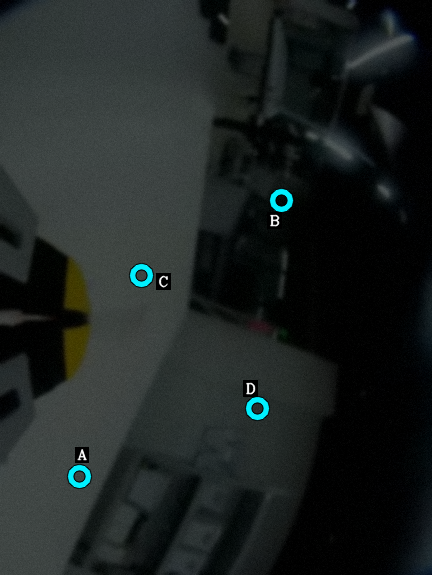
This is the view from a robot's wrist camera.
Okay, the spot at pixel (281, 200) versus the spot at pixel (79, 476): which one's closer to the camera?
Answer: spot at pixel (79, 476)
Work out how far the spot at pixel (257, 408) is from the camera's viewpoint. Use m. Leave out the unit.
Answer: 2.14
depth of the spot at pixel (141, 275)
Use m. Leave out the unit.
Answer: 0.40
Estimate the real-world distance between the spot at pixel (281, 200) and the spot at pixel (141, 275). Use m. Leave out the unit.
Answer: 4.47
